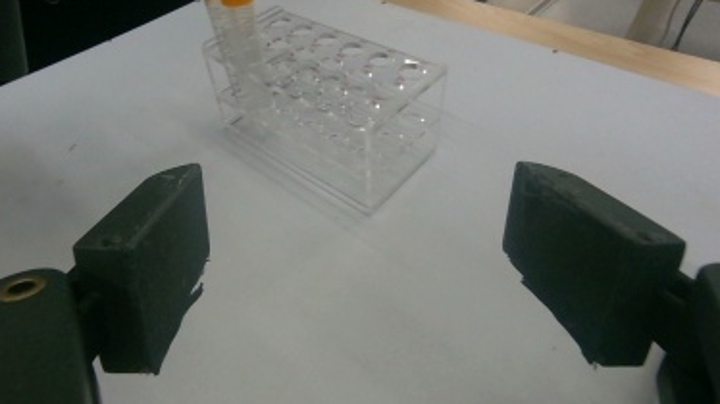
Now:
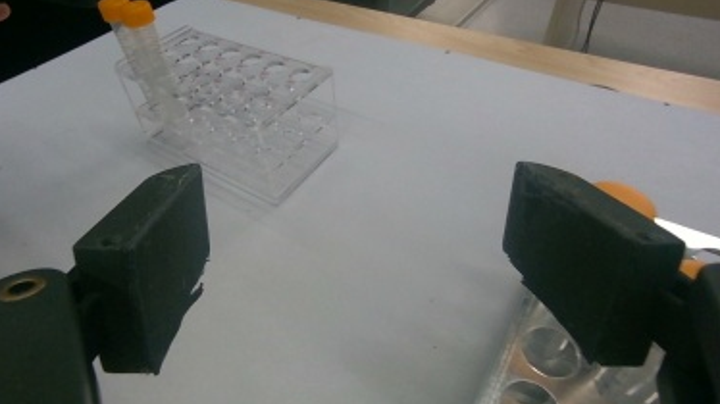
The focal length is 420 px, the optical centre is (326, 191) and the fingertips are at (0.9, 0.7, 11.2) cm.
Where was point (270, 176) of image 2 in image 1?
[365, 181]
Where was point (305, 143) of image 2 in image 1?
[405, 148]
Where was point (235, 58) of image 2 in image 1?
[333, 46]
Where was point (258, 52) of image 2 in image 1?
[359, 41]
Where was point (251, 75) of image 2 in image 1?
[353, 68]
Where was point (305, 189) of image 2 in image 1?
[399, 198]
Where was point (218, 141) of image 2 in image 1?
[306, 137]
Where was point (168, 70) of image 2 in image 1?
[260, 55]
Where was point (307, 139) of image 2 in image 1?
[407, 143]
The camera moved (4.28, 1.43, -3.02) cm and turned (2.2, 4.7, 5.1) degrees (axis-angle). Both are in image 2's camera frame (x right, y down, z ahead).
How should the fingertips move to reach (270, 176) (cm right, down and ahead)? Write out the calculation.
In image 1: (365, 181)
Lens distortion: small
Corrected for the turn = (365, 181) rotated by (-2.2, -4.7, -5.1) degrees = (330, 195)
Disparity in x = 330 − 270 = 60 px
Pixels from centre = 330 − 326 = 4 px
Depth = (focal length × move right − pixels from centre × move ahead) ÷ disparity = (420 × 4.28 − 4 × (-3.02)) ÷ 60 = (1797.6 − (-12.08)) ÷ 60 = 1809.68 ÷ 60 = 30.2 cm
Right of the camera = (x − centre x) × depth ÷ focal length = (270 − 326) × 30.2 ÷ 420 = -4.0 cm
Down from the camera = (y − centre y) × depth ÷ focal length = (176 − 191) × 30.2 ÷ 420 = -1.1 cm
Offset = (right, down, depth) − fingertips = (-4.0, -1.1, 30.2) − (0.9, 0.7, 11.2) = (-4.9, -1.8, 19.0) cm
Between the fingers? no
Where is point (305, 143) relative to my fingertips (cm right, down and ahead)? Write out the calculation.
In image 1: (405, 148)
Lens distortion: small
Corrected for the turn = (405, 148) rotated by (-2.2, -4.7, -5.1) degrees = (366, 159)
Disparity in x = 366 − 305 = 61 px
Pixels from centre = 366 − 326 = 40 px
Depth = (focal length × move right − pixels from centre × move ahead) ÷ disparity = (420 × 4.28 − 40 × (-3.02)) ÷ 61 = (1797.6 − (-120.8)) ÷ 61 = 1918.4 ÷ 61 = 31.4 cm
Right of the camera = (x − centre x) × depth ÷ focal length = (305 − 326) × 31.4 ÷ 420 = -1.6 cm
Down from the camera = (y − centre y) × depth ÷ focal length = (143 − 191) × 31.4 ÷ 420 = -3.6 cm
Offset = (right, down, depth) − fingertips = (-1.6, -3.6, 31.4) − (0.9, 0.7, 11.2) = (-2.5, -4.3, 20.2) cm
Between the fingers? no
